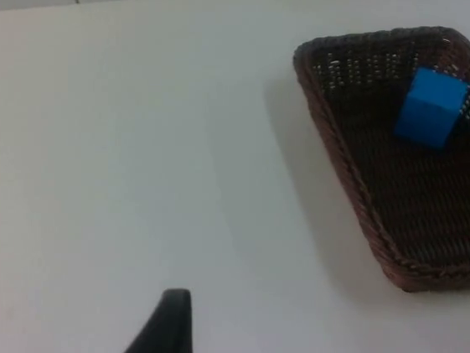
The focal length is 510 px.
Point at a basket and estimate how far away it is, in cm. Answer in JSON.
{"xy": [407, 189], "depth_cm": 48.4}
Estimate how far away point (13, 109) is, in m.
0.568
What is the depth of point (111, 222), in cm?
47.1
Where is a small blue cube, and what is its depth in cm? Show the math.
Location: (435, 97)
Edges: (419, 142), (444, 75)
Size in pixels = √((444 − 419)² + (142 − 75)²) = 72 px
Physical size ≈ 6.7 cm
Distance = focal length × physical size ÷ size in pixels = 510 × 6.7 ÷ 72 = 47.5 cm
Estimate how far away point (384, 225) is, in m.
0.456
